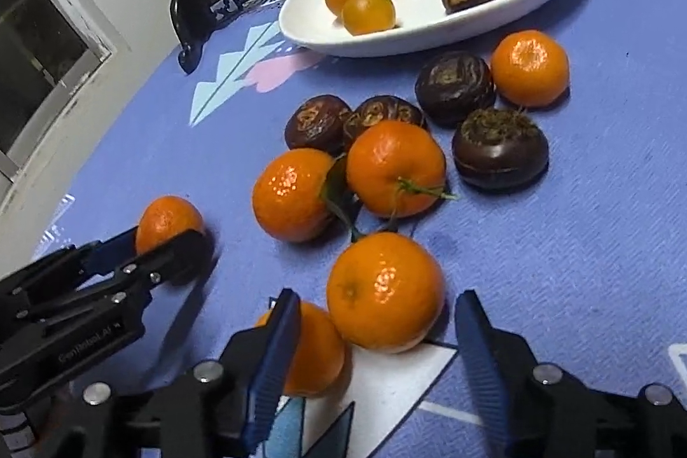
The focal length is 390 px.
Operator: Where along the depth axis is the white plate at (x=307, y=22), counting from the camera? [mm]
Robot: The white plate at (x=307, y=22) lies at roughly 299mm from the camera.
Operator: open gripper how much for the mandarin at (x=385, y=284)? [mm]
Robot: The mandarin at (x=385, y=284) is approximately 38mm in width.
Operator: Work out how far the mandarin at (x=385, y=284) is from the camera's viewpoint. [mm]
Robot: The mandarin at (x=385, y=284) sits 116mm from the camera.
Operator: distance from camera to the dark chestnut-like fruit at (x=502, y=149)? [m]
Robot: The z-distance from the camera to the dark chestnut-like fruit at (x=502, y=149) is 0.143m.
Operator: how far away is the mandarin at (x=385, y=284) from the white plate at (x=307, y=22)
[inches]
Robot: A straight line from the white plate at (x=307, y=22) to the mandarin at (x=385, y=284) would be 10.2in long.
